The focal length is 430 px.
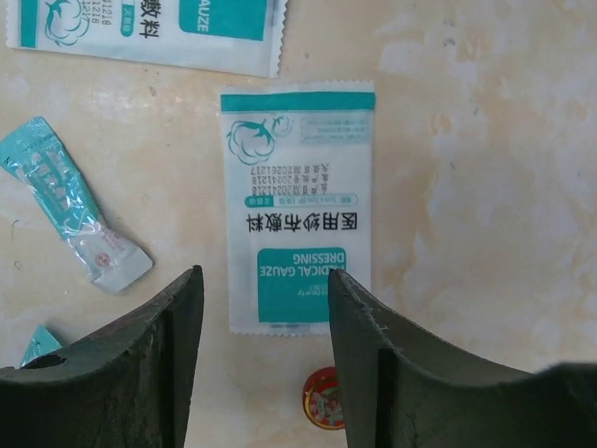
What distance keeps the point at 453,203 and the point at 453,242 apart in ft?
0.053

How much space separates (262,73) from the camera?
164mm

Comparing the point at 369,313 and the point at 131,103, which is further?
the point at 131,103

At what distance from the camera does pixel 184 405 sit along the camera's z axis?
0.393ft

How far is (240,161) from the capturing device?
169 millimetres

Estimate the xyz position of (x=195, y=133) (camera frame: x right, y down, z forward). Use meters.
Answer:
(-0.040, -0.036, 0.168)

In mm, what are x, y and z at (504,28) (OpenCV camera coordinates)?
(78, -74, 166)

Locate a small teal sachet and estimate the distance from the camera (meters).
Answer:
(67, 205), 0.164 meters

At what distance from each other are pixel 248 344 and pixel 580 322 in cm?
14.1

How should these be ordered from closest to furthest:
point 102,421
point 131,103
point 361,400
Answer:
point 102,421 → point 361,400 → point 131,103

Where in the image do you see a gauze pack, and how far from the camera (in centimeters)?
[297,210], 17.3 centimeters

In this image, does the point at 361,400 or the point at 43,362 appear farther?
the point at 361,400

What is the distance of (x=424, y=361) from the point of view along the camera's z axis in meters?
0.078

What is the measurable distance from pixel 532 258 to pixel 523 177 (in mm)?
34

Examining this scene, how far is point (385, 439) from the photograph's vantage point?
0.081m

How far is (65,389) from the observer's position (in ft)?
0.166

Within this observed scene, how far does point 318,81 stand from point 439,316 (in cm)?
10.8

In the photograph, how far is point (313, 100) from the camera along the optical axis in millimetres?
167

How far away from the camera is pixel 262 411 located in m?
0.188
